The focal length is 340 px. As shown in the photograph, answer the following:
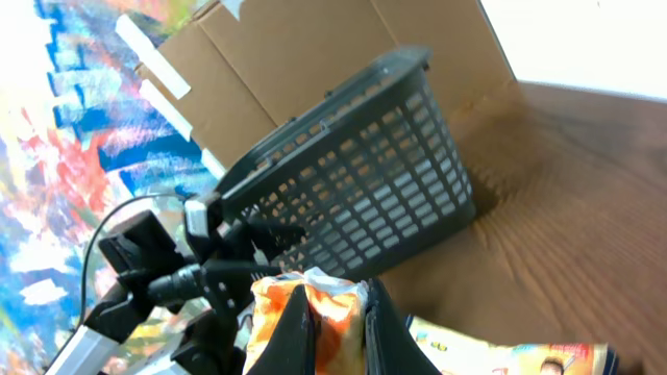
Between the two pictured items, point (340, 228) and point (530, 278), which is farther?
point (340, 228)

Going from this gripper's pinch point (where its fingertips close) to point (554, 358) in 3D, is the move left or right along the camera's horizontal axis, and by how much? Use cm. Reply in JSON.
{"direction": "right", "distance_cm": 19.1}

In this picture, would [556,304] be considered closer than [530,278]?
Yes

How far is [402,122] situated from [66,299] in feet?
4.20

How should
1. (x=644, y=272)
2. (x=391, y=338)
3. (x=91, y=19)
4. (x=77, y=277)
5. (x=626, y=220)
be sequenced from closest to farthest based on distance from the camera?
(x=391, y=338)
(x=644, y=272)
(x=626, y=220)
(x=91, y=19)
(x=77, y=277)

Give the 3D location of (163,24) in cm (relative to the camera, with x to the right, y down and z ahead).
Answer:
(-41.0, -39.7, 82.2)

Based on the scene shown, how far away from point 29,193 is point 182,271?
2.920 ft

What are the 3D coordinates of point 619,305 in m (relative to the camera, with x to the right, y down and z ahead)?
(0.286, 0.118, 0.331)

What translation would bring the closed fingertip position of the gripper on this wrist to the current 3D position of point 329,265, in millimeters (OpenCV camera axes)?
(-1, 100, 481)

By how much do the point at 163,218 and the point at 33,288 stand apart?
534mm

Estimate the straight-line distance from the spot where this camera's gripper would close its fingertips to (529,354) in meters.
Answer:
0.29

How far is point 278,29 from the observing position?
0.83 meters

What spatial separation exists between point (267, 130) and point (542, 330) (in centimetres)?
75.5

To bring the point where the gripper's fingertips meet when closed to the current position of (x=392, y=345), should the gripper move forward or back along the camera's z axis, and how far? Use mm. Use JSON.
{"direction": "back", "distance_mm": 35}

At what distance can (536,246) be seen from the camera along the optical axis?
1.454 feet

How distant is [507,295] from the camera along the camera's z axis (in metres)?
0.41

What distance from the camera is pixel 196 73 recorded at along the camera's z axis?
0.86m

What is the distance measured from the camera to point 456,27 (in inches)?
32.85

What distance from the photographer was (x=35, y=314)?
1.14m

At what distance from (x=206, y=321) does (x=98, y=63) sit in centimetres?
74.4

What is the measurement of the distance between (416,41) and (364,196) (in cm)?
52.9

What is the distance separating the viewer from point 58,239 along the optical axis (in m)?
1.03

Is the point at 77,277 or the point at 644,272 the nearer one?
the point at 644,272

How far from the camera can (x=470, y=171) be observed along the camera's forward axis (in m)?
0.68

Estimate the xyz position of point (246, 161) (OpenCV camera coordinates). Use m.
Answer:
(-0.171, -0.049, 0.689)

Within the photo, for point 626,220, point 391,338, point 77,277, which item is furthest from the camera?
point 77,277

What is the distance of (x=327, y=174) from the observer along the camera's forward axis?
19.26 inches
